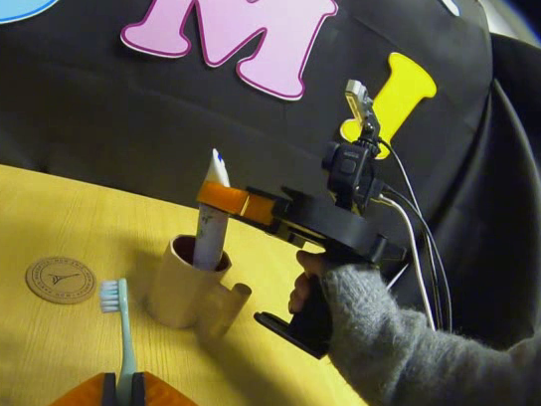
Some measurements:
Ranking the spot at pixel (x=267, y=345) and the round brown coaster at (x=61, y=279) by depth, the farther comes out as the spot at pixel (x=267, y=345).
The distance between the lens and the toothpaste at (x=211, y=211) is 32.2 centimetres.
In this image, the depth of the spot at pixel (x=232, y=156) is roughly 63.5 centimetres.
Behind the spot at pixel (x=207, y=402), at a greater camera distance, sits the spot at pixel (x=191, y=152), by 34.4 centimetres.
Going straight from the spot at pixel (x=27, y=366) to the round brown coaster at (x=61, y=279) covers 15.0 centimetres.
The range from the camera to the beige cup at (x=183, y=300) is 32.3 centimetres.
